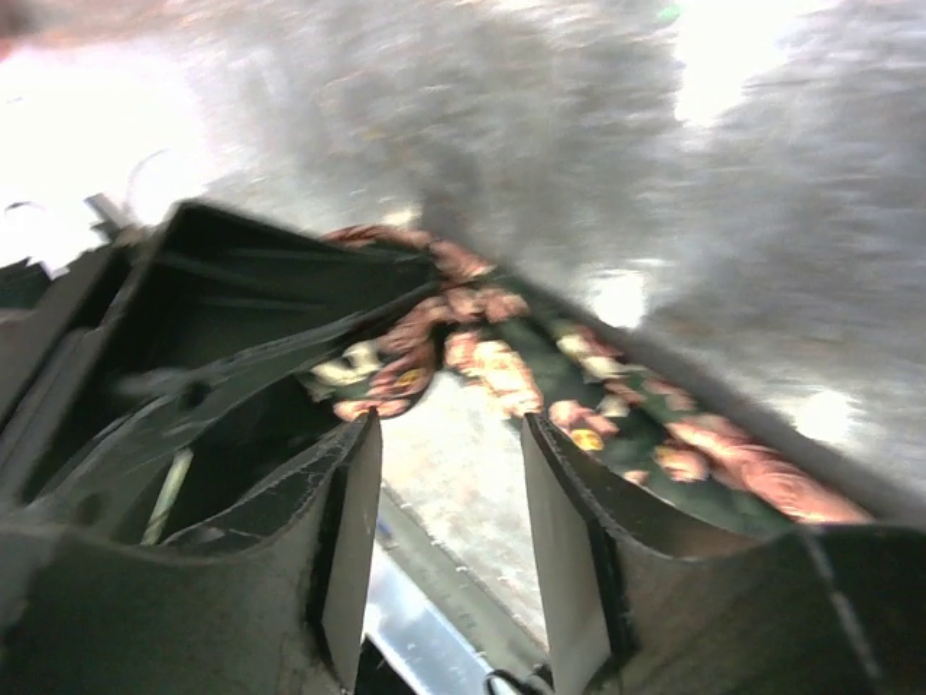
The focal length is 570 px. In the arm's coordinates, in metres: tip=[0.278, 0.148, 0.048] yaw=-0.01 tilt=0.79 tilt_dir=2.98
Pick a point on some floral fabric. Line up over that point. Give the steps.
Floral fabric: pixel (510, 343)
Where the gripper would land: (538, 359)
Error right in the picture ~ -0.012 m
Error up in the picture ~ -0.002 m
Picture right, in the arm's axes = (cos(yaw), sin(yaw)) = (cos(-0.01), sin(-0.01)) = (1.000, -0.010)
Picture up, in the arm's axes = (-sin(yaw), cos(yaw)) = (0.010, 1.000)
Move = error right * picture right + error up * picture up = -0.012 * (1.000, -0.010) + (-0.002) * (0.010, 1.000) = (-0.012, -0.002) m
Target = tip + move = (0.278, 0.148) + (-0.012, -0.002) = (0.266, 0.146) m
Distance to move = sqrt((-0.012)**2 + (-0.002)**2) = 0.012 m
Lined up before moving (within 0.02 m)? 0.012 < 0.02, so yes
